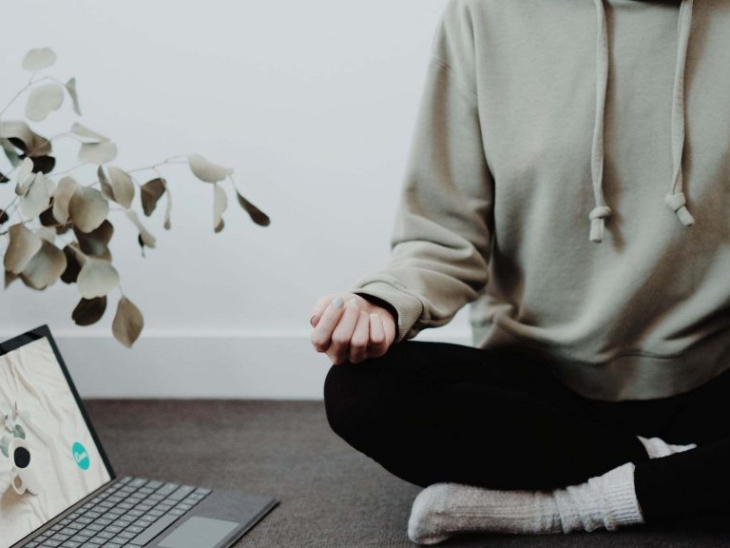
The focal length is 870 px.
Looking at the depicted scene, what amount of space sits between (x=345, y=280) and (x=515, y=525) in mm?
707

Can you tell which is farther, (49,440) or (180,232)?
(180,232)

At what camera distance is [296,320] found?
1.61 m

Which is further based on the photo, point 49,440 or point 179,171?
point 179,171

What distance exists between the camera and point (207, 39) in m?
1.52

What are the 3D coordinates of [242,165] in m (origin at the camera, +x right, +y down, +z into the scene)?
(-0.22, -0.20, 1.56)

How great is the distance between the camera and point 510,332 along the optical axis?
1071mm

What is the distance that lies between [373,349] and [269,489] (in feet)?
1.26

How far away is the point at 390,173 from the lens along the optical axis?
1535mm

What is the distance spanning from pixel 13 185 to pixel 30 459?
0.74m

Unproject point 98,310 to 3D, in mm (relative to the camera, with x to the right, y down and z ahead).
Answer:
(-353, 48, 1144)

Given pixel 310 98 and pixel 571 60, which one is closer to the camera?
pixel 571 60

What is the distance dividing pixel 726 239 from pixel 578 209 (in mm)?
172

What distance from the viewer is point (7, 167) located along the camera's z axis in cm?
160

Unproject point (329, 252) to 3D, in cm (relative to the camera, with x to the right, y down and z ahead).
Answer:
(-6, -4, 158)

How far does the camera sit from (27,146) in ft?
4.00

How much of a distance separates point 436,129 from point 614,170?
0.22 metres

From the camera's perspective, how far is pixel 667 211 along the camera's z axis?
3.26 feet

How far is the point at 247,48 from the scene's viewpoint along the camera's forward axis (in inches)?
59.9

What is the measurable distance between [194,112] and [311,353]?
0.49 metres

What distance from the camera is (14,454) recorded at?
1013 mm
